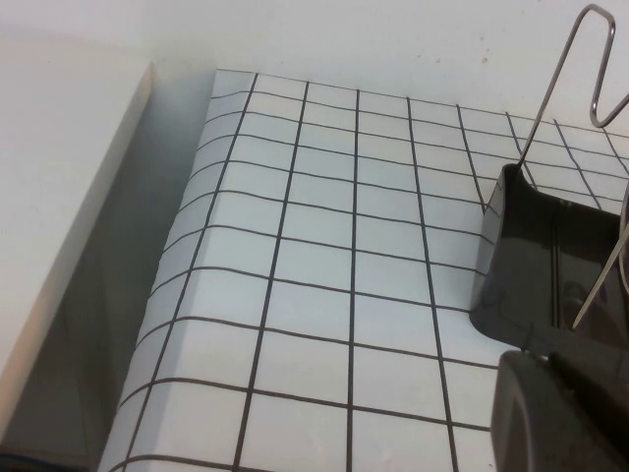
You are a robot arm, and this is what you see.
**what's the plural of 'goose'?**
geese

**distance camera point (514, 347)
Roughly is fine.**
about 36cm

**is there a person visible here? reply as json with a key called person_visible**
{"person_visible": false}

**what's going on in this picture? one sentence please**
a white surface with a dark grid pattern sits beside a pale ledge, with a black open container and some bent metal wire on the right.

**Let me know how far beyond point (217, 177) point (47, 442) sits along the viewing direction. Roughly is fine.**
about 54cm

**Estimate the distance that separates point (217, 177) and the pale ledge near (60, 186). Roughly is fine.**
about 12cm

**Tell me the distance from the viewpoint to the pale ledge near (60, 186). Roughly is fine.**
about 44cm

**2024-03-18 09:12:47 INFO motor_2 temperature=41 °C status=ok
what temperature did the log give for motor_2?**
41 °c

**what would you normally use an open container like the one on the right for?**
it's normally used for holding or storing things.

